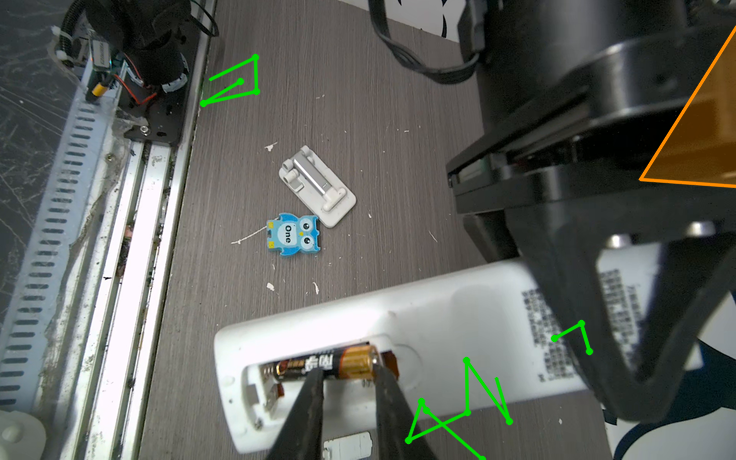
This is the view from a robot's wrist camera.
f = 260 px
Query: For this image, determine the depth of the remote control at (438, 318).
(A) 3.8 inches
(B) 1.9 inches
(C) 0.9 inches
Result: (A)
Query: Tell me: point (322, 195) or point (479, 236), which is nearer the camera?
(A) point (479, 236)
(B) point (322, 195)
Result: (A)
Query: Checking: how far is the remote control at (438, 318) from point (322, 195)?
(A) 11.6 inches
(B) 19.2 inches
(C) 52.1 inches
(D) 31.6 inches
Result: (A)
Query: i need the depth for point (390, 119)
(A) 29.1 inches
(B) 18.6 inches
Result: (B)
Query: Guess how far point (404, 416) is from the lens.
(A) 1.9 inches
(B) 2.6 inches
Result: (B)
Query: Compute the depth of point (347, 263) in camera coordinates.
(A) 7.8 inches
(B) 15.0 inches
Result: (B)
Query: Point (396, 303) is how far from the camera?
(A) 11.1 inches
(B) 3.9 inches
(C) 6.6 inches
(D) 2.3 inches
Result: (B)
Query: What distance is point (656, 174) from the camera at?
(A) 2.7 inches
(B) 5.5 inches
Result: (A)
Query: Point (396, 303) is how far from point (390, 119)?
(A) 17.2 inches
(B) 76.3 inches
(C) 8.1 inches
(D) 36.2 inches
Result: (A)
